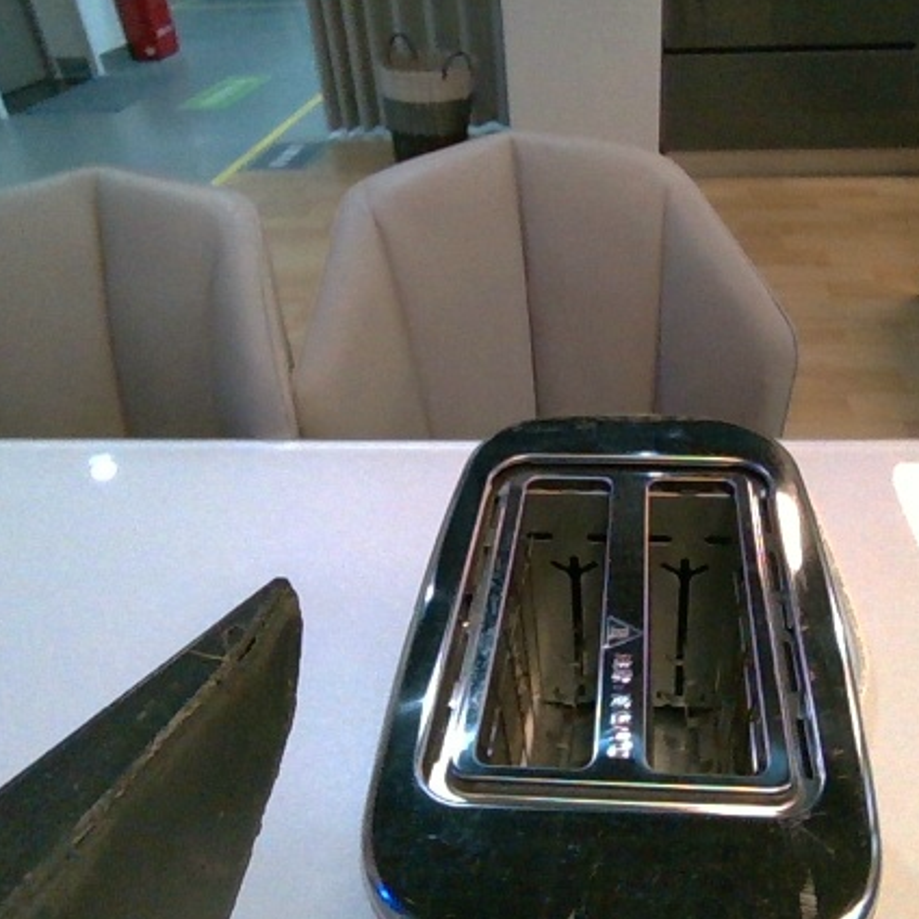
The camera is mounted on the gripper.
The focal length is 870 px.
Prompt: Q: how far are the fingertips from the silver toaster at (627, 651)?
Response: 199 mm

